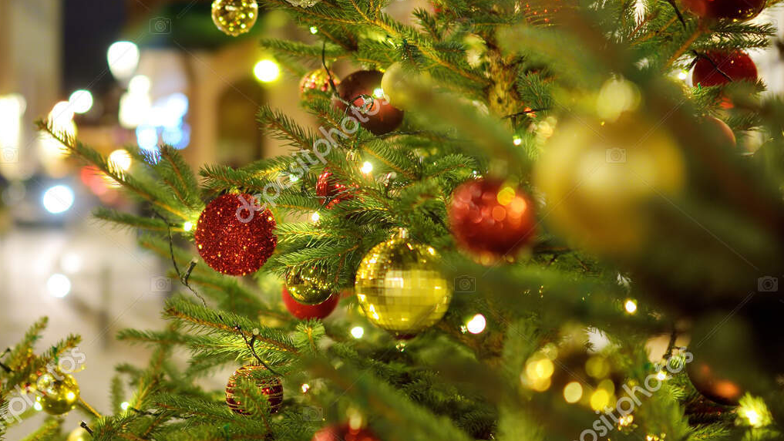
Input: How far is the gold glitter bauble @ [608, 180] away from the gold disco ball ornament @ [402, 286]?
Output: Straight line: 0.381 m.
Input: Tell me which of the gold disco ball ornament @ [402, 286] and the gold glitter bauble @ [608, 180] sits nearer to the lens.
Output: The gold glitter bauble is in front.
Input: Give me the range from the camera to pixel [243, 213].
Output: It's about 0.961 m away.
